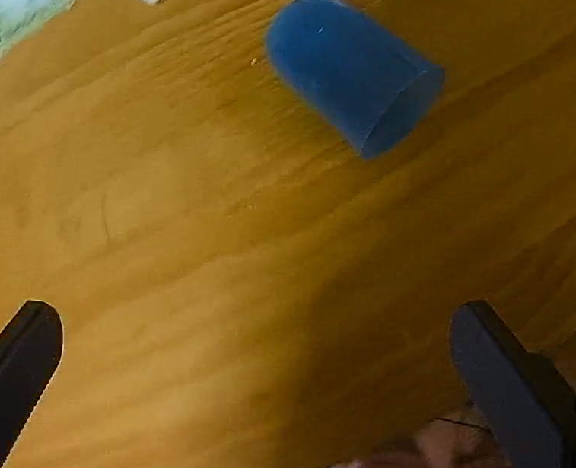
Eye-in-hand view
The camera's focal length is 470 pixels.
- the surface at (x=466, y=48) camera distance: 30 centimeters.
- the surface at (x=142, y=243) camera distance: 30 centimeters.
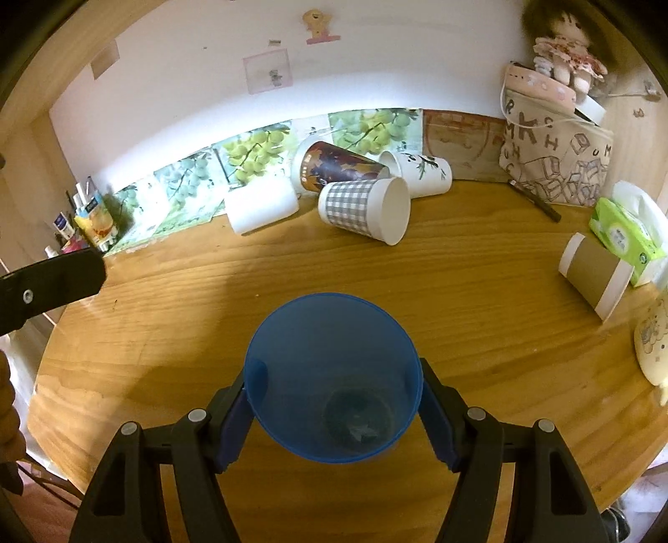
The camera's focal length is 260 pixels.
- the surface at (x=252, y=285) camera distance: 26 centimeters.
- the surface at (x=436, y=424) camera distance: 8 centimeters.
